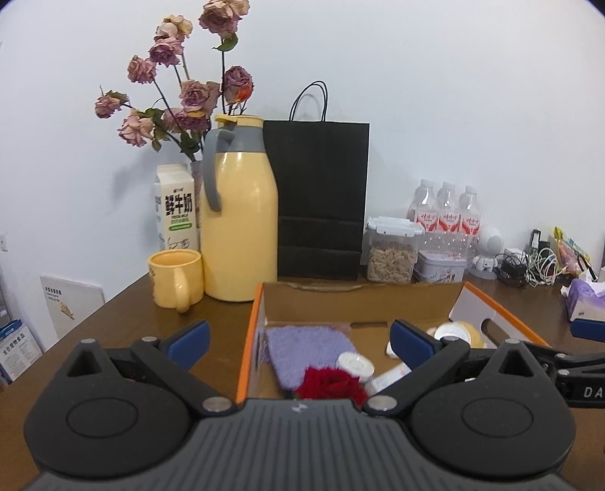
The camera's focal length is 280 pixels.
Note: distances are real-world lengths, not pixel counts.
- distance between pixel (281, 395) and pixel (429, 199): 57.0 cm
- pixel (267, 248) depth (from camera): 48.6 cm
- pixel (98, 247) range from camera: 76.0 cm
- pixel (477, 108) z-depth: 57.0 cm
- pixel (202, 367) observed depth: 30.7 cm
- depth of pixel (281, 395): 25.9 cm
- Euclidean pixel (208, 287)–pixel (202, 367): 19.5 cm
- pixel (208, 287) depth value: 48.1 cm
